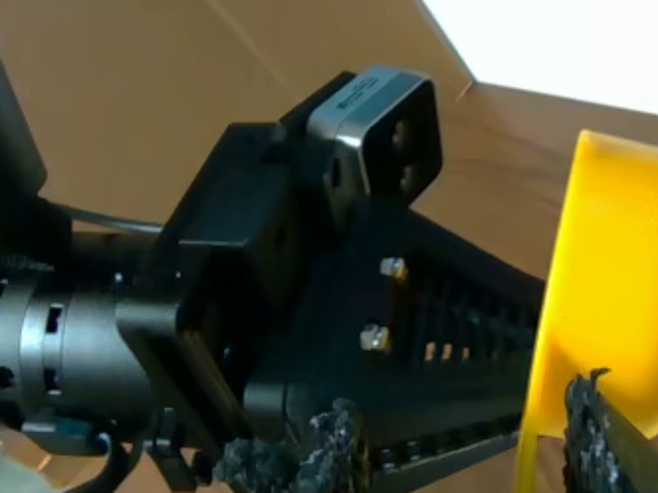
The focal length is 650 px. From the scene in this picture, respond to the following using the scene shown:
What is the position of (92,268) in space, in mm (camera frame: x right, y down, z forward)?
(-56, 5, 167)

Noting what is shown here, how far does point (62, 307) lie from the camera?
0.160m

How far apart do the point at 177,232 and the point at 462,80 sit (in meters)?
0.863

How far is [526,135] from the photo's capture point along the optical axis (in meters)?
0.750

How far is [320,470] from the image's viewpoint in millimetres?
82

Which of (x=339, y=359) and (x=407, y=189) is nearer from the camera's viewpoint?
(x=339, y=359)

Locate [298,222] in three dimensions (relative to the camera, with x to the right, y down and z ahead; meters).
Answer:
(-0.006, -0.005, 0.148)

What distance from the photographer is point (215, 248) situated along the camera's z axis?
0.131m

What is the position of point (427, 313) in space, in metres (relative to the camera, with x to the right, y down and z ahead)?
(0.023, 0.016, 0.148)

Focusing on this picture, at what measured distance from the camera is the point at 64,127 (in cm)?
79.5

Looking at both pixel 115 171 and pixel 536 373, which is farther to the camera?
pixel 115 171

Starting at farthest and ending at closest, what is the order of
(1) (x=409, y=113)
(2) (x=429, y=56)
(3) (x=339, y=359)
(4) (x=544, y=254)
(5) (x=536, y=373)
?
1. (2) (x=429, y=56)
2. (4) (x=544, y=254)
3. (1) (x=409, y=113)
4. (3) (x=339, y=359)
5. (5) (x=536, y=373)

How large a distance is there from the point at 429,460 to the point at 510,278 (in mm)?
46

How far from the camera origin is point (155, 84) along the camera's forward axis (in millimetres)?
810

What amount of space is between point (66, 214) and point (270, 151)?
0.068 meters

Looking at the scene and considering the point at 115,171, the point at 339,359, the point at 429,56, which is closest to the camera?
the point at 339,359

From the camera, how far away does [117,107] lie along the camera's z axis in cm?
80.6

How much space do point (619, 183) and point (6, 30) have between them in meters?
0.784

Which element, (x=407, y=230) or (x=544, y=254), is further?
(x=544, y=254)

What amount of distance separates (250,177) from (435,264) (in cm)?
4.7

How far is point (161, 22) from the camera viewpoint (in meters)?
0.791

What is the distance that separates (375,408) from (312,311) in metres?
0.026

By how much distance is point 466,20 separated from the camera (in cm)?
81.6
